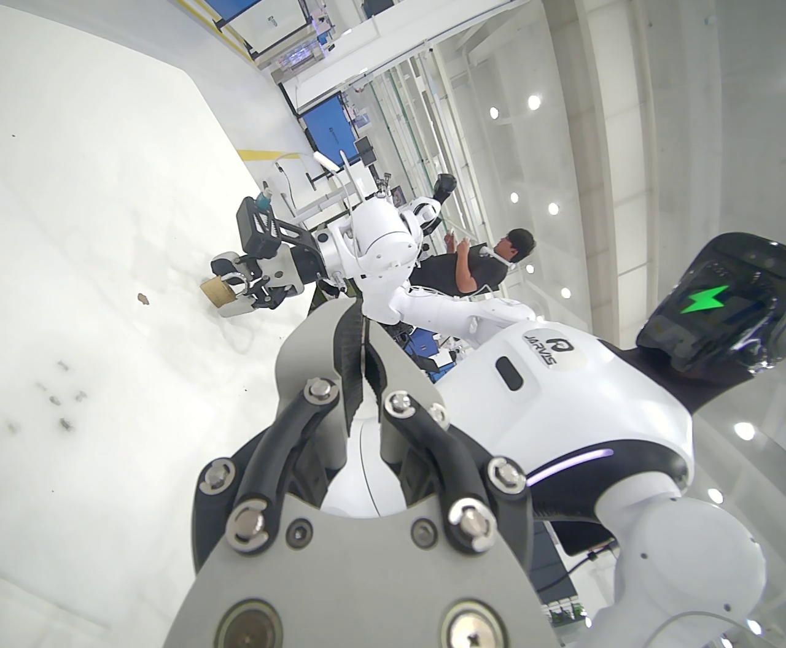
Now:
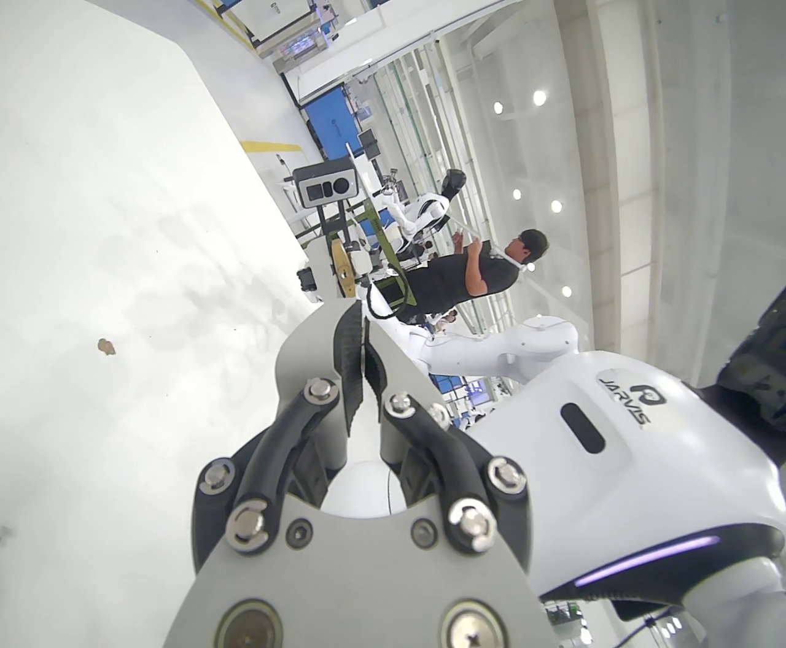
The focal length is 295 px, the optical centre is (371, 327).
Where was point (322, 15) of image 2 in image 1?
[318, 26]
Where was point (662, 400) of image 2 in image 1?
[570, 348]
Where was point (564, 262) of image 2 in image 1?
[562, 264]
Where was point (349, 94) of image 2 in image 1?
[347, 102]
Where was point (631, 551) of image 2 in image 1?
[541, 464]
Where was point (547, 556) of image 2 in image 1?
hidden
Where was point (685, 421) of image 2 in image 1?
[587, 362]
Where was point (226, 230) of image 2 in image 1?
[225, 223]
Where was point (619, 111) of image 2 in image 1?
[609, 113]
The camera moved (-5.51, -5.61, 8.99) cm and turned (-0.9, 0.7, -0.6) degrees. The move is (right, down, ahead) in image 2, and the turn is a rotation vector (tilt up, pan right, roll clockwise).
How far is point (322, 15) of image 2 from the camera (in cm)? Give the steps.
Same point in image 1: (318, 26)
Lens distortion: too large to triangulate
Estimated depth ≈ 394.6 cm
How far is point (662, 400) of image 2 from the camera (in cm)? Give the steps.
Same point in image 1: (570, 348)
Lens distortion: too large to triangulate
Estimated depth ≈ 30.7 cm
